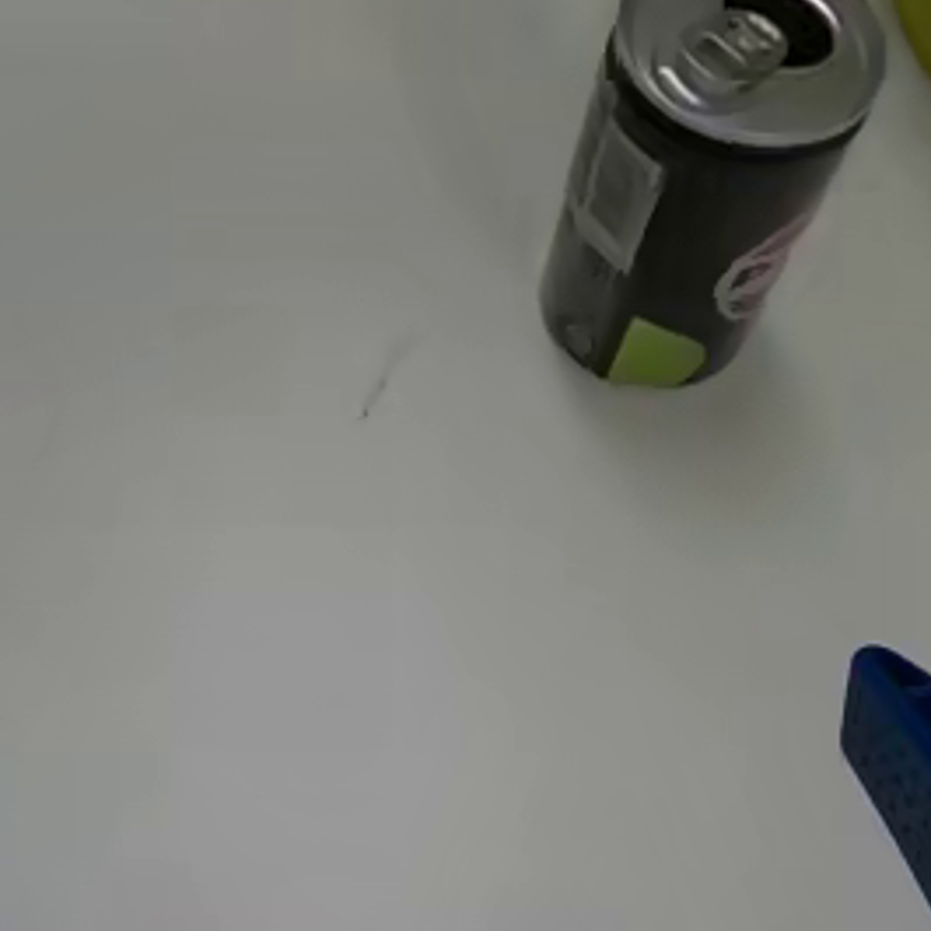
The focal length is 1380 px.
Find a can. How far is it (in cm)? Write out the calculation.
Pixel: (715, 113)
Endpoints: (586, 129), (820, 198)
Apparent size = sqrt((820 - 586)**2 + (198 - 129)**2) = 244 px
Real size ~ 4.8 cm
Depth = focal length * real size / apparent size = 1380 * 4.8 / 244 = 27.1 cm
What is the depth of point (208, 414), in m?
0.322
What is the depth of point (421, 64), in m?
0.385
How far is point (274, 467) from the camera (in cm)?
31.6
